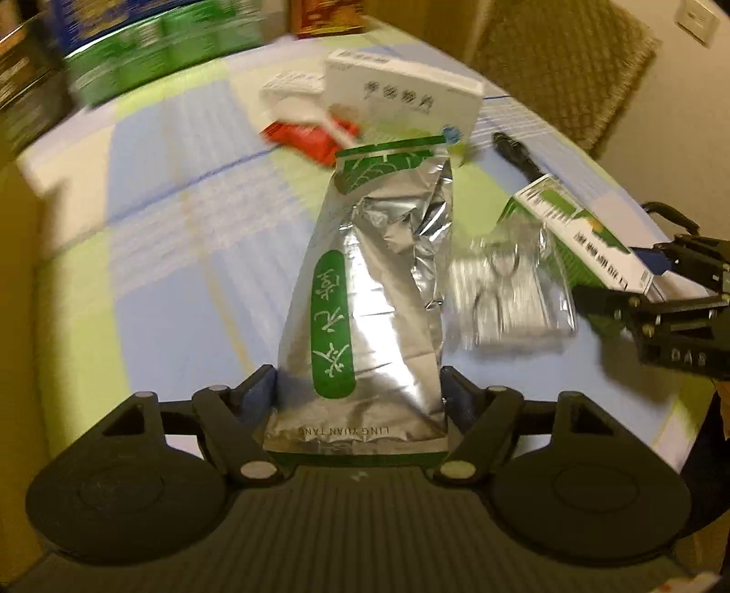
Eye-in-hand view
Starting at the camera, which would the arm touch after the longer straight move, the silver tea pouch or the small red packet at (313, 141)?
The small red packet.
If you ran a tape measure from the lens to each object, which of the silver tea pouch or the small red packet at (313, 141) would give the larger reading?
The small red packet.
Reading the picture upward from its lower edge, which comes last, the small red packet at (313, 141) or the silver tea pouch?
The small red packet.
